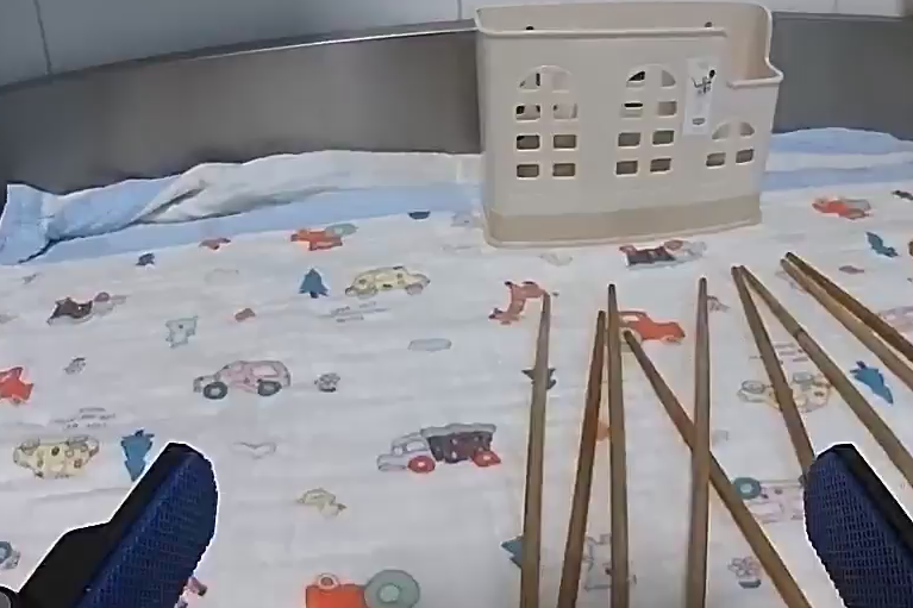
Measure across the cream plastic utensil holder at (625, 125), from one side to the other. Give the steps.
Actual size ≈ 15.5 cm
Edge pixels: (625, 2), (636, 237)
Size in pixels = √((636 - 625)² + (237 - 2)²) = 235 px
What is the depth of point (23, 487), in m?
0.288
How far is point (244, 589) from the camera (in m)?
0.256
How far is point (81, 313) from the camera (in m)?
0.409
